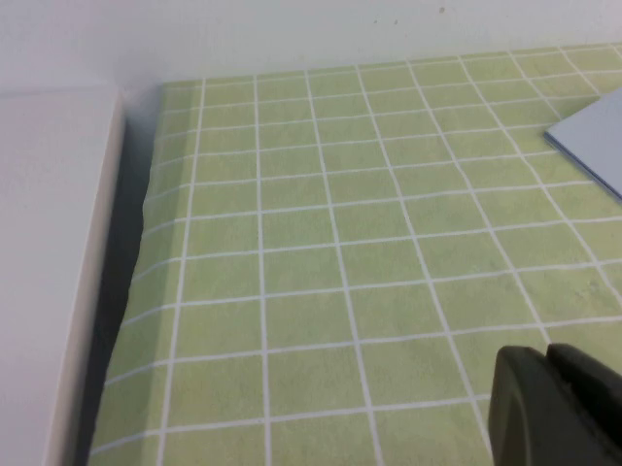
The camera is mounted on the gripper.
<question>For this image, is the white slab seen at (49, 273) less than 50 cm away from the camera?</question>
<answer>yes</answer>
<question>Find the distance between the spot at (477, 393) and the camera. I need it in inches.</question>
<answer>About 11.5 in from the camera.</answer>
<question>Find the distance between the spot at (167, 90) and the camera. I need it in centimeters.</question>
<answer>Roughly 56.8 cm.</answer>
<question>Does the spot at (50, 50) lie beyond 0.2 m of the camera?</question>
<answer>yes</answer>
